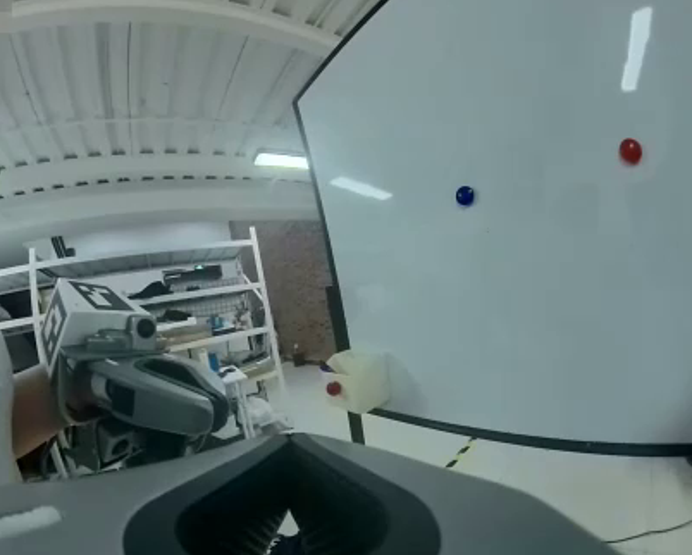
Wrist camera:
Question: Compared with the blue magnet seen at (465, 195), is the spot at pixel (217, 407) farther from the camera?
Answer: No

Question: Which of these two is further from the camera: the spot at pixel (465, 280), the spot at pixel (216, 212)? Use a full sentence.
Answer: Of the spot at pixel (465, 280) and the spot at pixel (216, 212), the camera is farther from the spot at pixel (216, 212).

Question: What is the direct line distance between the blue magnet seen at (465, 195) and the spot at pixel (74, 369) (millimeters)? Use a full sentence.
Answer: The straight-line distance between the blue magnet seen at (465, 195) and the spot at pixel (74, 369) is 539 mm.

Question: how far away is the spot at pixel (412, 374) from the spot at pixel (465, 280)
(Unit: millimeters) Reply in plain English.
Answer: Straight-line distance, the spot at pixel (465, 280) to the spot at pixel (412, 374): 213 mm.

